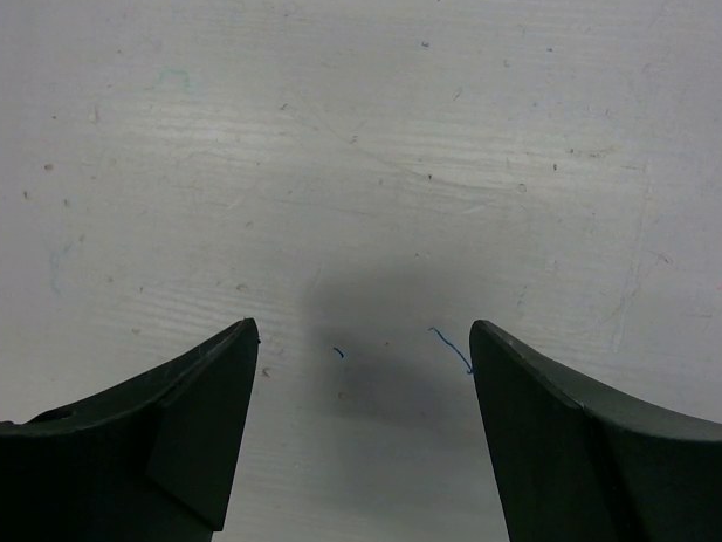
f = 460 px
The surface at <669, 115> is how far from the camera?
0.163 m.
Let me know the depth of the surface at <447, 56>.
0.170 m.
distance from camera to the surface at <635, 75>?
0.163 m.
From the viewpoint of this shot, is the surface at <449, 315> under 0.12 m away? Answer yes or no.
No.
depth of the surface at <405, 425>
0.182 m.
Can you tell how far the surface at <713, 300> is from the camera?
0.167 m.
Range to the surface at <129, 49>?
0.181 m.
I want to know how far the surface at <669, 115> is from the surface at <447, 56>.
0.083 m.
